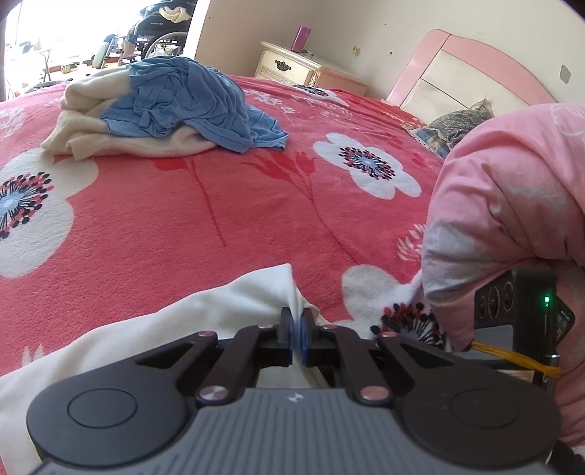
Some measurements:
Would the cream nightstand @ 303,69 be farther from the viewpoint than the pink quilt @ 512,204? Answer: yes
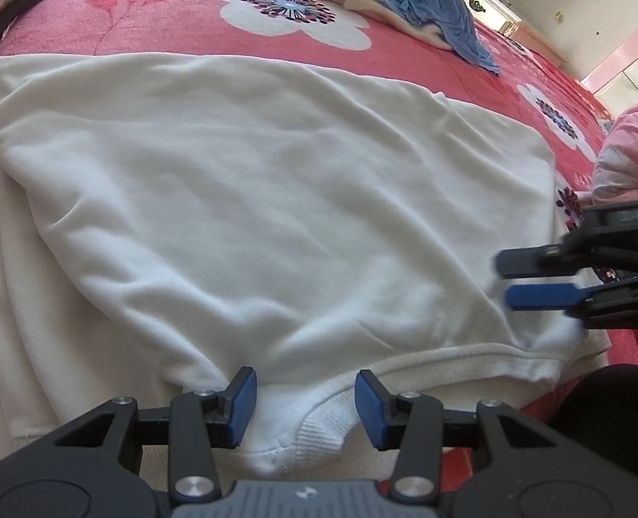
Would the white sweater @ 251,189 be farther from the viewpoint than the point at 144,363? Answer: yes
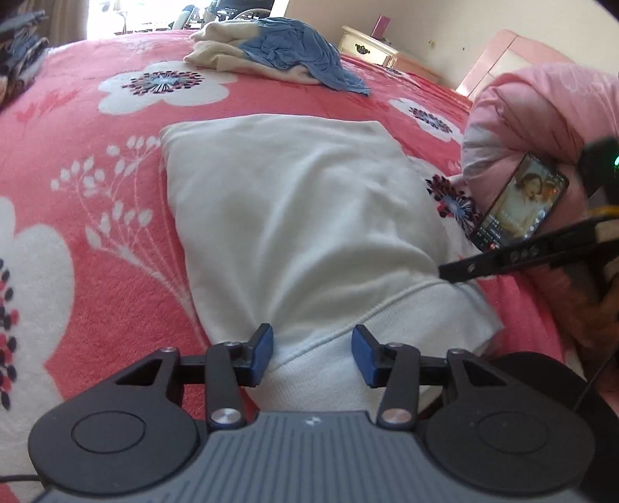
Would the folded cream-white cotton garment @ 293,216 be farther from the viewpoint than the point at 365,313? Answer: yes
